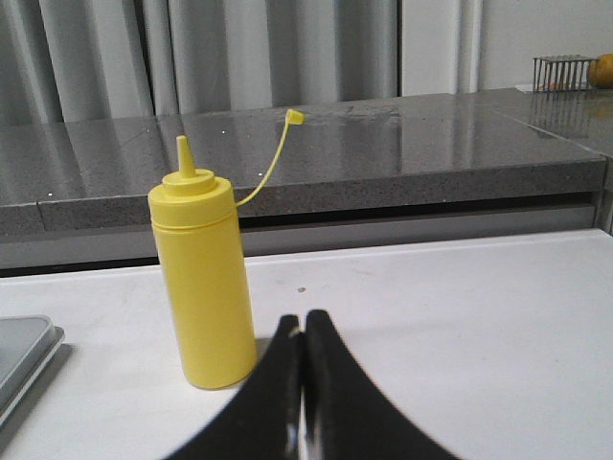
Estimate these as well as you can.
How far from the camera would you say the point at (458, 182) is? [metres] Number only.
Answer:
0.580
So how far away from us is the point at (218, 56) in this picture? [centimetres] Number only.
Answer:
117.9
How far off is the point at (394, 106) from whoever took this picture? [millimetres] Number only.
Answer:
1026
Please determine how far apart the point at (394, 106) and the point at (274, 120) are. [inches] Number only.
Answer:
10.3
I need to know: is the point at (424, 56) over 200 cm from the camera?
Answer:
no
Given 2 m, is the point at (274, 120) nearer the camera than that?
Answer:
yes
